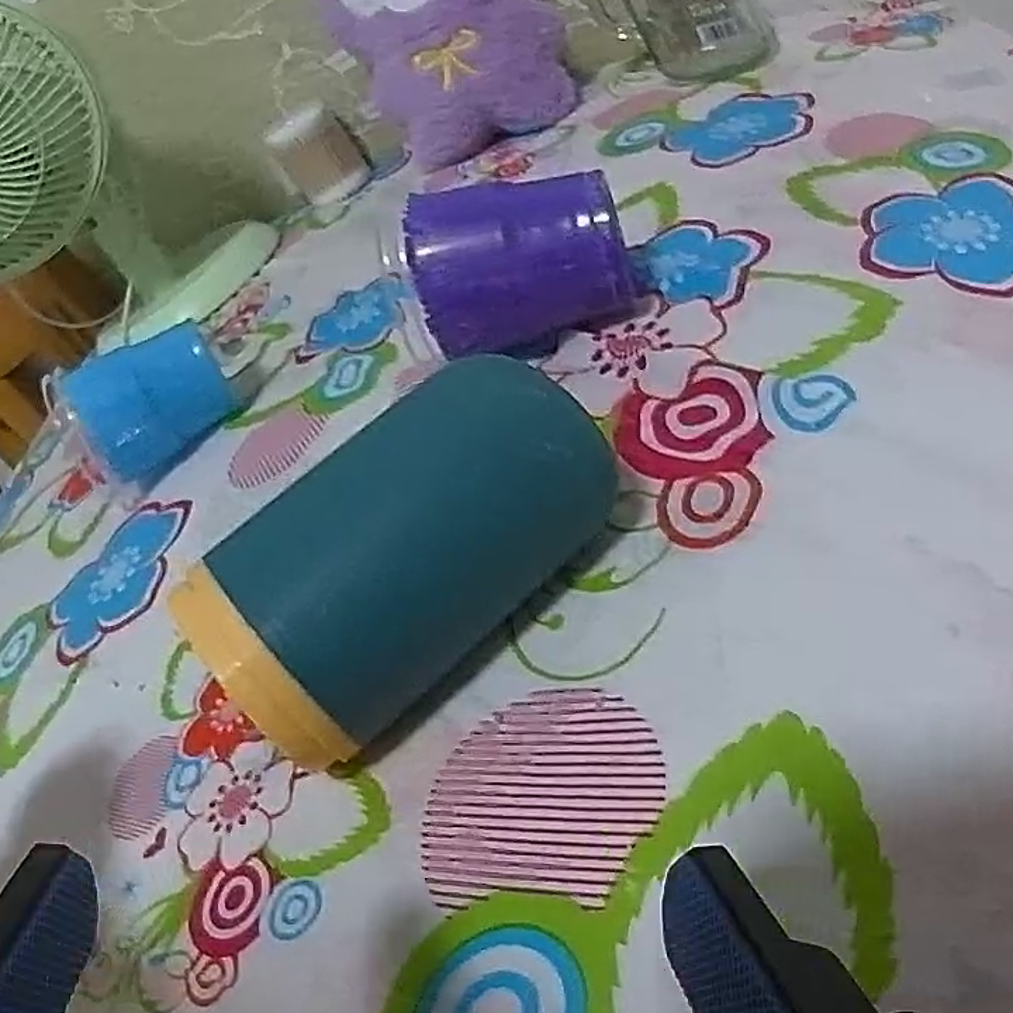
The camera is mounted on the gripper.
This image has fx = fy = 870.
The width of the blue cup at (147, 398) is 3.0in.
The Euclidean distance from the purple cup at (519, 265) to the blue cup at (147, 398) measures 7.7in.
Seen from the camera, the blue cup at (147, 398) lies at a depth of 15.2in.
